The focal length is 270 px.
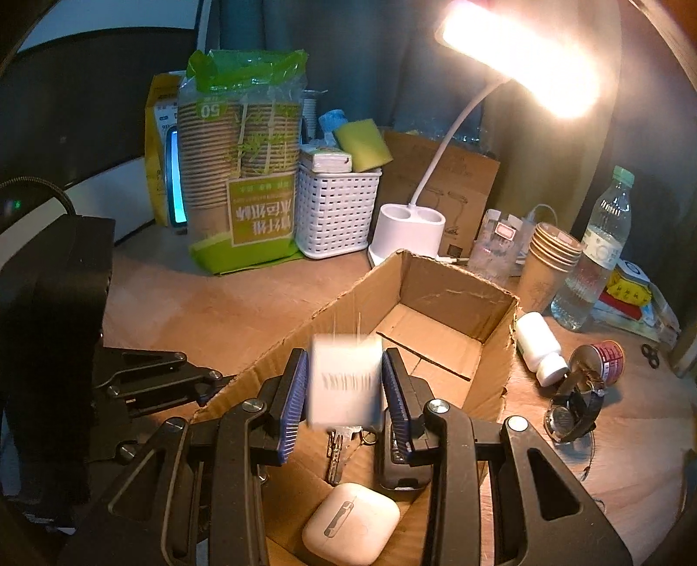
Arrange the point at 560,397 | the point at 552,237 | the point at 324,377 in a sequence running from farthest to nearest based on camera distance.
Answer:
the point at 552,237
the point at 560,397
the point at 324,377

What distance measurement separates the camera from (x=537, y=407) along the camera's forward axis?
0.19 m

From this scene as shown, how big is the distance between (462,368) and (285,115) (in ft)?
1.00

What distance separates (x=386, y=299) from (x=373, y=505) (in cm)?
18.3

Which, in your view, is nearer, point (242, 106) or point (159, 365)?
point (159, 365)

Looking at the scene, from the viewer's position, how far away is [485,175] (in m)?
0.29

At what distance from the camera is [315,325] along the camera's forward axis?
6.76 inches

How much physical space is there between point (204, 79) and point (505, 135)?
45.1 centimetres

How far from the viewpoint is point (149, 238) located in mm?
360

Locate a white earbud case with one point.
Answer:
(351, 523)

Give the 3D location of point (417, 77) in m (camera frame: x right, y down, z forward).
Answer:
(0.122, -0.341, 0.336)

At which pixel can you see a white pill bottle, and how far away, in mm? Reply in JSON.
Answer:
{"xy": [538, 344], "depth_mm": 213}

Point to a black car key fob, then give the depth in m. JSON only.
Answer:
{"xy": [399, 470], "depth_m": 0.133}

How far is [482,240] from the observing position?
0.30 m

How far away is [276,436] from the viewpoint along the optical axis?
0.07 metres

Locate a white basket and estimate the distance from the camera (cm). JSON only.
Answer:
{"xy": [336, 209], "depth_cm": 31.5}

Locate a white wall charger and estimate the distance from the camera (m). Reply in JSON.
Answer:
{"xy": [344, 383], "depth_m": 0.104}

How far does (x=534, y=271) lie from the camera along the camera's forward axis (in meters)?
0.28

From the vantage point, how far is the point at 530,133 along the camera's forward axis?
1.035 feet

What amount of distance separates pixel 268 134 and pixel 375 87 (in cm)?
26.7

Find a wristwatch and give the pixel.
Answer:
(571, 409)

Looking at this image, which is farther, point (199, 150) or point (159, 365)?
point (199, 150)

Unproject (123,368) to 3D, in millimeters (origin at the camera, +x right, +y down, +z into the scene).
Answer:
(-118, 45, 102)
